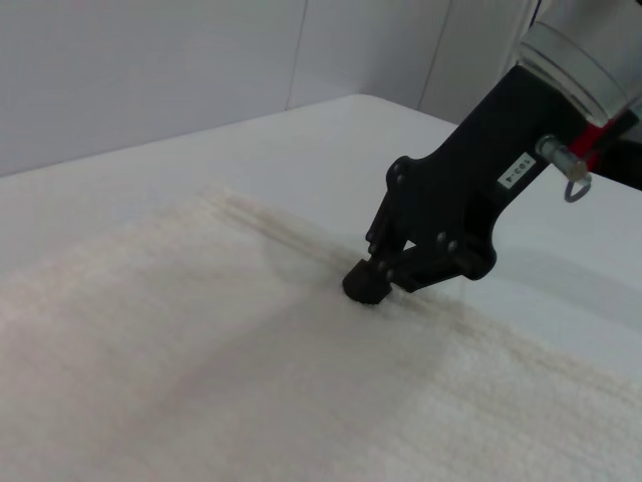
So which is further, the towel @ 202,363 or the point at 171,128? The point at 171,128 lies farther out.
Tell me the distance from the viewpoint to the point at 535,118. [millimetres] About 283 millimetres from the camera.
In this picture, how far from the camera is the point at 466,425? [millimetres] The depth is 279 millimetres.
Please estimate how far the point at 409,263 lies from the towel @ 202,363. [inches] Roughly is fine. roughly 4 inches
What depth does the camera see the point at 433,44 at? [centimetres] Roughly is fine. Maybe 88 centimetres.
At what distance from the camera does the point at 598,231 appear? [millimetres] Its depth is about 537 millimetres.
